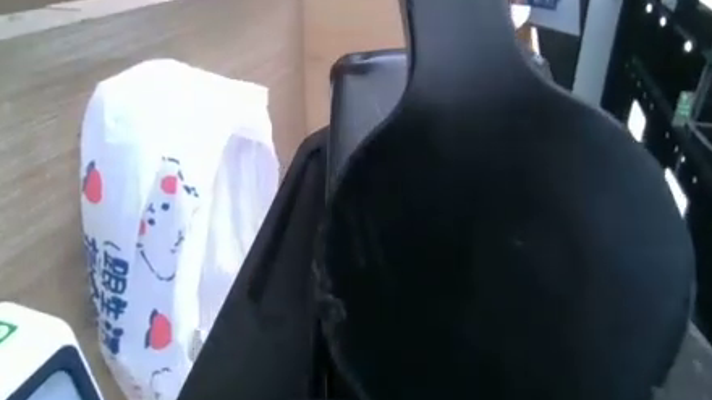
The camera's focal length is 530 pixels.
The spot at <167, 94> sits thirty-eight centimetres from the camera.
The camera sees the spot at <217, 49> at a depth of fifty-three centimetres.
In camera coordinates, the spot at <198, 219> has a depth of thirty-eight centimetres.
The distance from the camera to the spot at <115, 332> is forty-two centimetres.
The image puts the spot at <110, 264> at a depth of forty-one centimetres.
